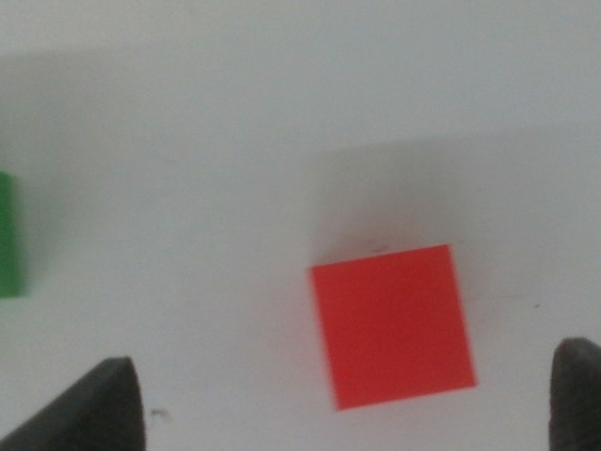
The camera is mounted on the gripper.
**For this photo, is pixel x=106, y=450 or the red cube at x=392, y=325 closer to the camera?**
pixel x=106, y=450

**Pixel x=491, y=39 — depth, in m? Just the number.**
0.286

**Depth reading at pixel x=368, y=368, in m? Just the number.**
0.222

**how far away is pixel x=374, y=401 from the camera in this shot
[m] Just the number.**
0.222

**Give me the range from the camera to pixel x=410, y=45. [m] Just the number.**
0.285

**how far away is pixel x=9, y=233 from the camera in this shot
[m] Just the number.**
0.272

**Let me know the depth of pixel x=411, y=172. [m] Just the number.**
0.280

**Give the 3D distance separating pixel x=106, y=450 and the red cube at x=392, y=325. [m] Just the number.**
0.135

